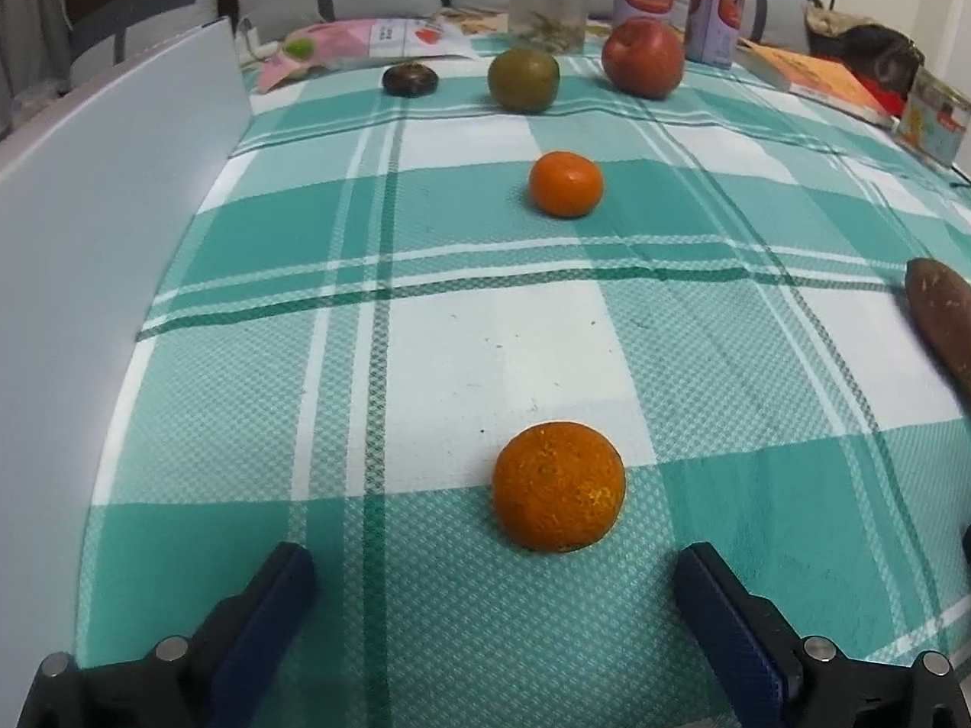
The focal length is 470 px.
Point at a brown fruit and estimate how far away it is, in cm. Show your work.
Pixel: (558, 478)
Opposite edges: (493, 487), (624, 487)
Apparent span = 624 - 493 = 131 px
Physical span: about 3.0 cm
Distance from the camera = focal length * physical span / apparent span = 470 * 3.0 / 131 = 10.8 cm
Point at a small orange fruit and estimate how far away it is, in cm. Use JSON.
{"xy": [566, 182], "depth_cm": 17.6}
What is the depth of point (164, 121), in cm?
16.6
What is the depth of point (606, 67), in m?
0.284
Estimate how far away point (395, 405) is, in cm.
13.9
